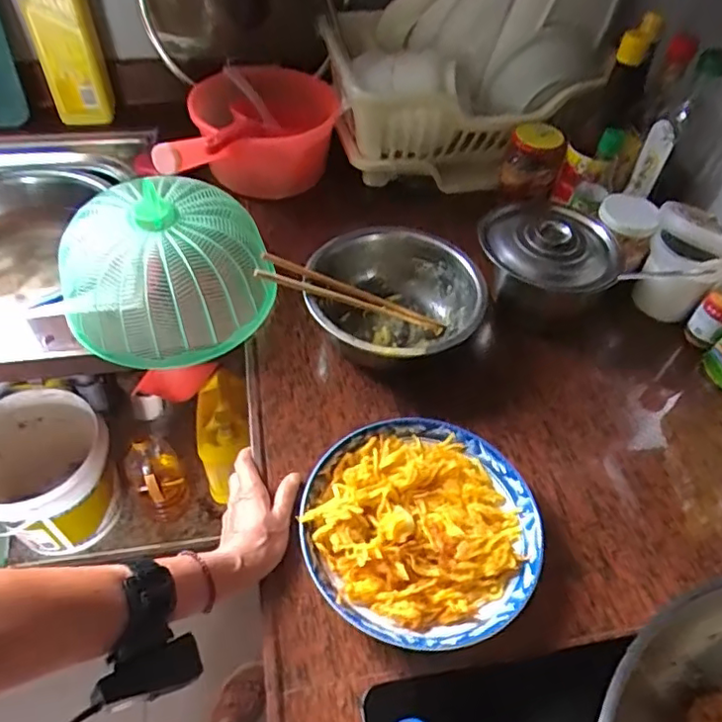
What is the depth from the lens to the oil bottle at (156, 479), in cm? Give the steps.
Opposite edges: (141, 437), (173, 522)
Physical span across the line of sight ≈ 19.5 cm
Apparent span = √((173 − 141)² + (522 − 437)²) = 91 px
Focal length ≈ 580 px
Distance = focal length × physical span ÷ apparent span = 580 × 19.5 ÷ 91 = 124.3 cm
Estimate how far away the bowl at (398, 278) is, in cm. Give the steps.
Opposite edges: (302, 296), (488, 296)
Physical span across the line of sight ≈ 21.9 cm
Apparent span = 488 − 302 = 186 px
Distance = focal length × physical span ÷ apparent span = 580 × 21.9 ÷ 186 = 68.3 cm
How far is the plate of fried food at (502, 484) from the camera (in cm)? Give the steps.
Opposite edges: (298, 538), (545, 538)
Physical span across the line of sight ≈ 22.6 cm
Apparent span = 545 − 298 = 247 px
Distance = focal length × physical span ÷ apparent span = 580 × 22.6 ÷ 247 = 53.1 cm
